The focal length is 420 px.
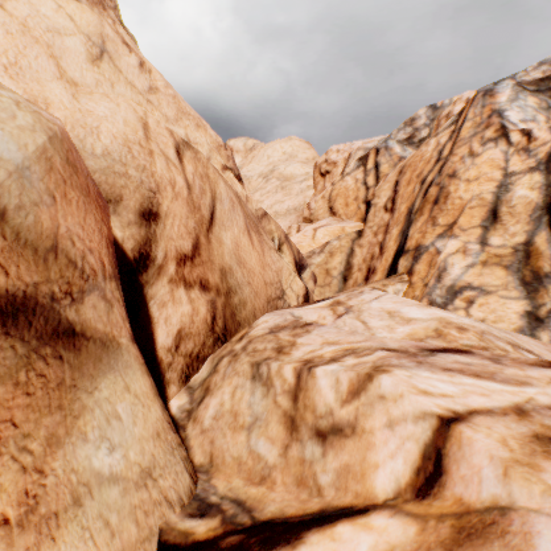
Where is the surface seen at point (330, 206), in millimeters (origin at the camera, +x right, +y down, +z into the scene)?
(4472, -5892, 35721)

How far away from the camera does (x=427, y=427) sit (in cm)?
334

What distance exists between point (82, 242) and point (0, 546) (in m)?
2.67

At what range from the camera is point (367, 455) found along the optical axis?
12.0 ft

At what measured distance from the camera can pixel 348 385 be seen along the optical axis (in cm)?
407

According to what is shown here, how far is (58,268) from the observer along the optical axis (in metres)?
4.08

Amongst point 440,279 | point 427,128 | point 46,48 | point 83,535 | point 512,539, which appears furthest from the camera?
point 427,128

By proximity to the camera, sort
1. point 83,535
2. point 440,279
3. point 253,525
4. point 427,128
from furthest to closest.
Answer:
point 427,128 > point 440,279 > point 253,525 > point 83,535

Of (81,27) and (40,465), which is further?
(81,27)

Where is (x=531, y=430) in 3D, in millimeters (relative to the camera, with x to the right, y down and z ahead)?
(1781, 1071, 3249)

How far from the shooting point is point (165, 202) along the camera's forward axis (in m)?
6.96

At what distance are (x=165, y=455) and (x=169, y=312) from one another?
2551 mm

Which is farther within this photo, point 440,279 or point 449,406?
point 440,279

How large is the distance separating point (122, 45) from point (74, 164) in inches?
265

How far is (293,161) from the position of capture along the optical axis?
47480 millimetres

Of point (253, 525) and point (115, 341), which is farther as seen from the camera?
point (115, 341)

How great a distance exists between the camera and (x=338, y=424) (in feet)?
13.1

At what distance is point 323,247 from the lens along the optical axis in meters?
25.8

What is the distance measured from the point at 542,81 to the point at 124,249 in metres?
17.9

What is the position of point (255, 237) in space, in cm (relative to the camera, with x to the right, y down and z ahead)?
(-48, -88, 937)

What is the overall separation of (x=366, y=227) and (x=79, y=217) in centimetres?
2150

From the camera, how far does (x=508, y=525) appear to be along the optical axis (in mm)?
2610

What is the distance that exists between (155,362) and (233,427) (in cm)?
187
